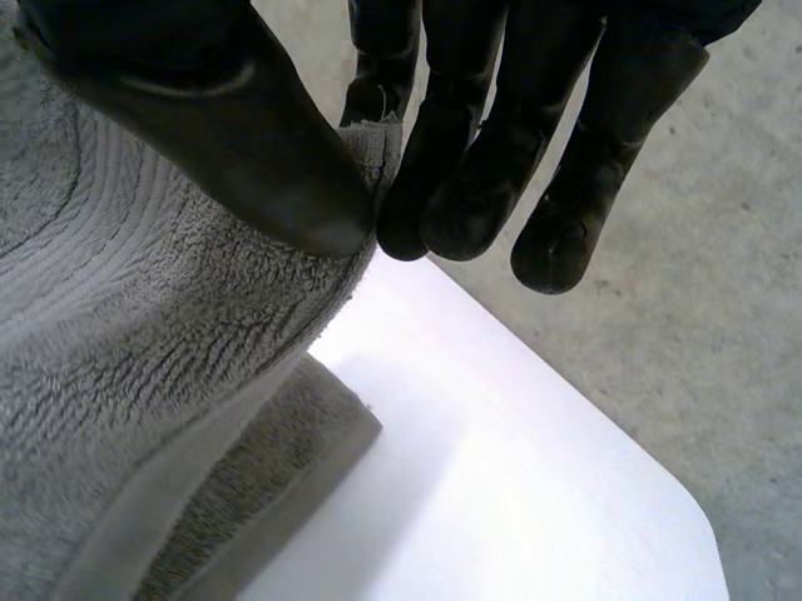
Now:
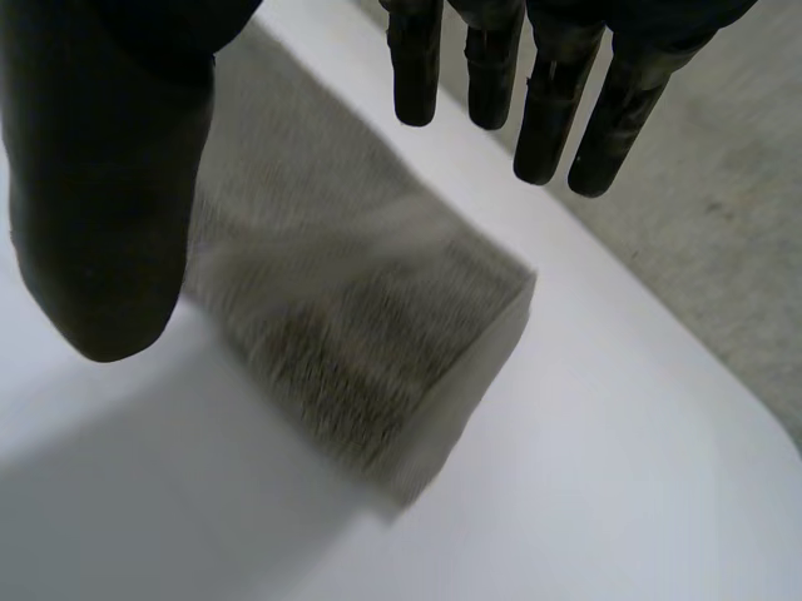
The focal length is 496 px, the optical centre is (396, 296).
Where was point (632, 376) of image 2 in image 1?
[514, 476]
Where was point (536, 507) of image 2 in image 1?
out of view
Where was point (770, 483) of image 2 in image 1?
[671, 576]
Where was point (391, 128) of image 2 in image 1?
hidden
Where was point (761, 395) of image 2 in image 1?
[672, 467]
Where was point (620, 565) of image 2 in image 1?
out of view
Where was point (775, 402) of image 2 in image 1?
[686, 474]
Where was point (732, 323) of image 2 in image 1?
[635, 397]
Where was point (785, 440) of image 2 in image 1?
[696, 516]
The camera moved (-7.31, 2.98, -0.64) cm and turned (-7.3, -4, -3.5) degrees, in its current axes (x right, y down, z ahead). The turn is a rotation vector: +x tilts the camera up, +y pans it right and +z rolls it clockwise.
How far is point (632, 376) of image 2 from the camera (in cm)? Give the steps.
In image 1: (514, 476)
Lens distortion: small
Without the rotation = (514, 476) rotated by (7.3, 4, 3.5) degrees = (537, 418)
Parallax in x = 537 − 632 = -95 px
Pixels from centre = 537 − 396 = 141 px
Depth = (focal length × move right − pixels from centre × move ahead) ÷ parallax = (496 × (-7.31) − 141 × (-0.64)) ÷ (-95) = (-3625.76 − (-90.24)) ÷ (-95) = -3535.52 ÷ (-95) = 37.2 cm
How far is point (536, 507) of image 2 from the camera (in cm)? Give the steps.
In image 1: out of view, so can't triangulate
Depth ≈ 21.6 cm
